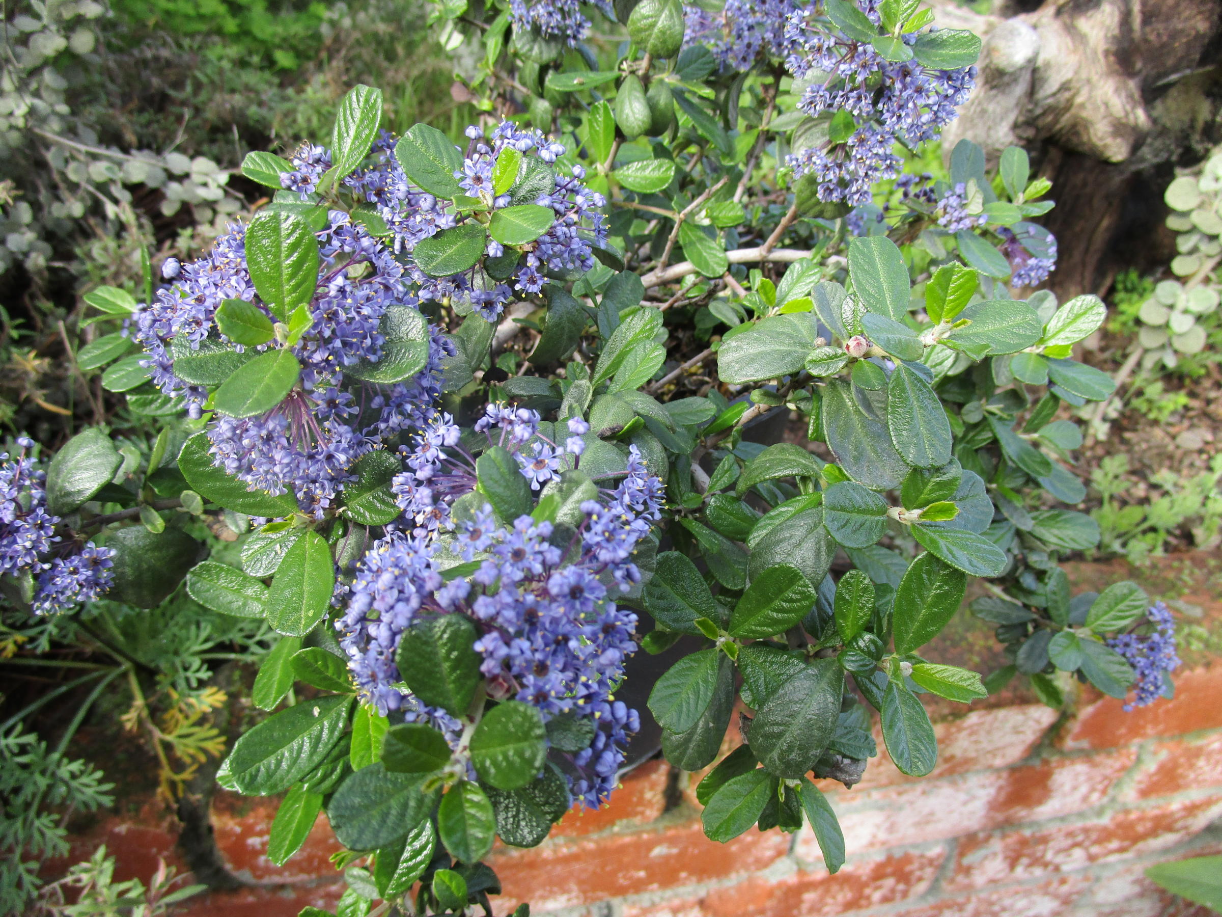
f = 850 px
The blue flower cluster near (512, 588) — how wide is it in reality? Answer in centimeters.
Probably around 8.7 cm.
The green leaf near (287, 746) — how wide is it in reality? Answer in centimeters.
Probably around 2.0 cm.
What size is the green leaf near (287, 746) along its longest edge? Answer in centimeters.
Approximately 4.2 cm.
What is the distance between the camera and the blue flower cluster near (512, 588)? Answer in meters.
Its depth is about 0.198 m.
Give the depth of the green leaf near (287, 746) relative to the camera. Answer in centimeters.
Close to 24.8 cm.
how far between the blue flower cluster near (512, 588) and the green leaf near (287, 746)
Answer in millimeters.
Around 103 mm, point to point.
